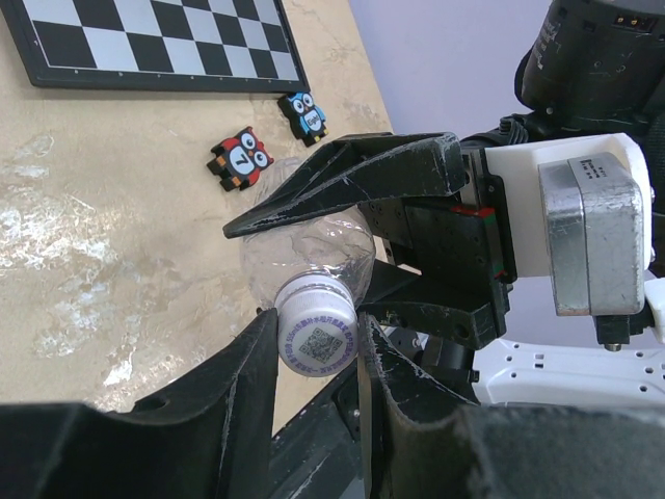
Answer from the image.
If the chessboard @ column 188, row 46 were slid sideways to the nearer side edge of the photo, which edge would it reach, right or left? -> left
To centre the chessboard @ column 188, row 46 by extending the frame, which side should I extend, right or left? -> left
